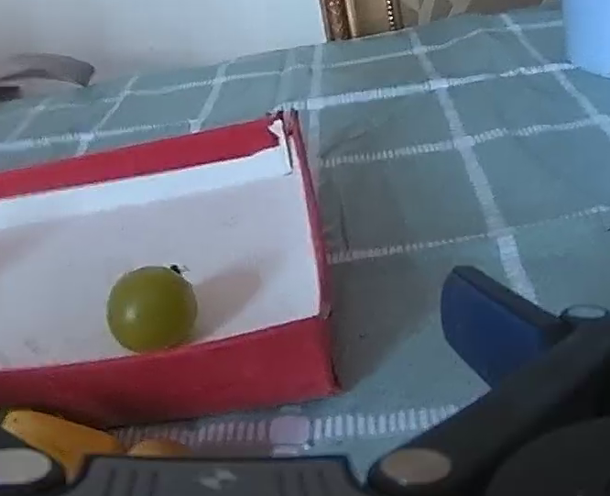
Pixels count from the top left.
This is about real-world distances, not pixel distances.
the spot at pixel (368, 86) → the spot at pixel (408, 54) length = 82 mm
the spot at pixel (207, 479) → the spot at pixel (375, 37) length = 635 mm
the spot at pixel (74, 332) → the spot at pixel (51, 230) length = 107 mm
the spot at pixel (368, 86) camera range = 513 mm
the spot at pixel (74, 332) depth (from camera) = 291 mm
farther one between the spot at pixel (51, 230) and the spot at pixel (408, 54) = The spot at pixel (408, 54)
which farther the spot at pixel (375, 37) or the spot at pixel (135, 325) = The spot at pixel (375, 37)
